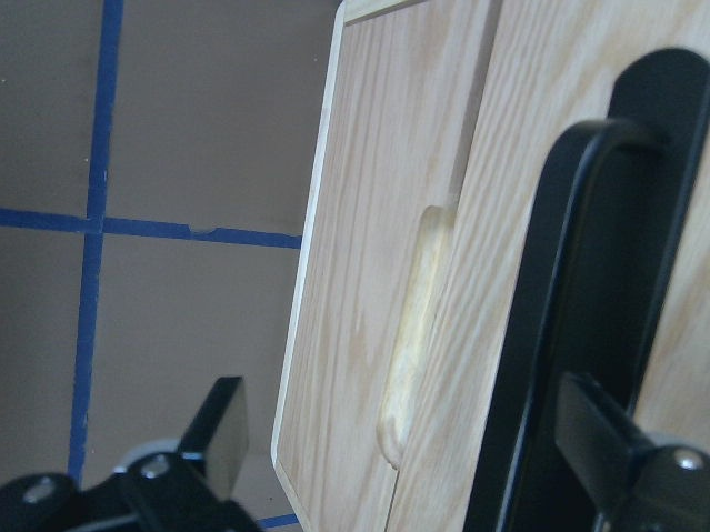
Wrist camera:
What's the z-distance of pixel (71, 385) from the camera?
A) 0.069 metres B) 0.330 metres C) 0.116 metres D) 0.196 metres
Answer:
B) 0.330 metres
What's the z-distance of pixel (617, 56) from the camera?
A) 0.724 metres B) 0.430 metres C) 0.255 metres D) 0.151 metres
Answer:
D) 0.151 metres
What's the z-distance of pixel (658, 459) from the camera?
A) 0.102 metres B) 0.220 metres
Answer:
A) 0.102 metres
